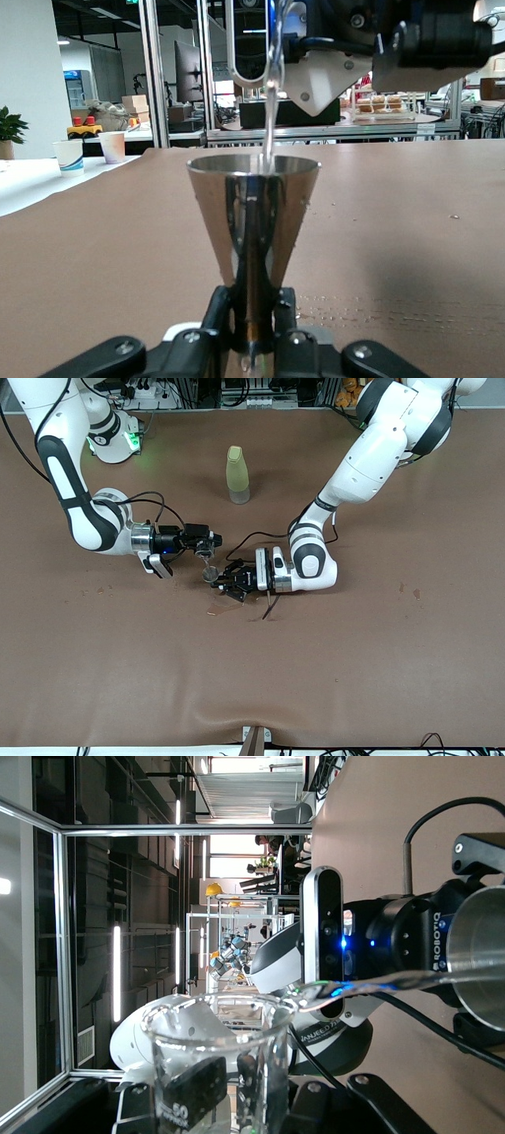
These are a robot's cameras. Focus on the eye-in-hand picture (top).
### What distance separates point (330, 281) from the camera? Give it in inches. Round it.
14 in

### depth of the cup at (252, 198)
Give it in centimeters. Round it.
11 cm

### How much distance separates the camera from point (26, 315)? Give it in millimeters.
333 mm

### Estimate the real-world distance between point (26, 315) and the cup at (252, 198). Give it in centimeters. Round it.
31 cm

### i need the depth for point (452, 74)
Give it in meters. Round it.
0.18 m

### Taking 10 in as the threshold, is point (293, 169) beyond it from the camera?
no

